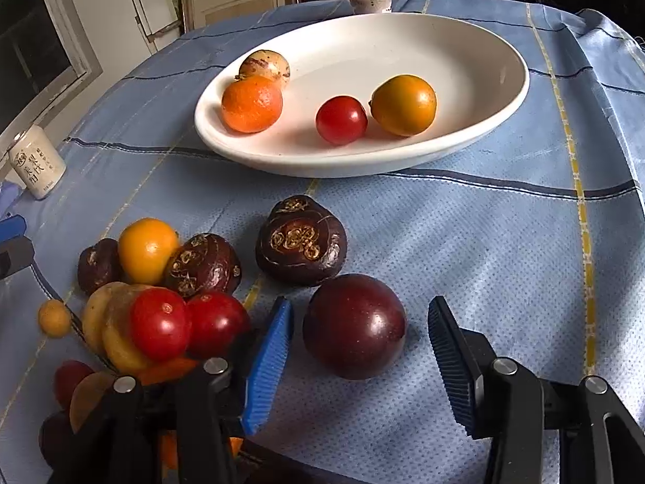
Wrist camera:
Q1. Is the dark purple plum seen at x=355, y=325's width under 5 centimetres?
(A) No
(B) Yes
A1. B

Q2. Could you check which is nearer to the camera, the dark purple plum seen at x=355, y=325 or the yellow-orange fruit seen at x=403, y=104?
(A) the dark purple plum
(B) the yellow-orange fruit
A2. A

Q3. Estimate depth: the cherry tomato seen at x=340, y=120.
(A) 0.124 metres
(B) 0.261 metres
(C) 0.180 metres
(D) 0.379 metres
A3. C

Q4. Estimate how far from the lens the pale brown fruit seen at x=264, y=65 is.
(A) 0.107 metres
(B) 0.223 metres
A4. B

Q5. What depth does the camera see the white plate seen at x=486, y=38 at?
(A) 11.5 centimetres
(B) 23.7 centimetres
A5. B

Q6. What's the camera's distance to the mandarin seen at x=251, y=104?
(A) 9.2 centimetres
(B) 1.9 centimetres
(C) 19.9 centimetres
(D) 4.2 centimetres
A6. C

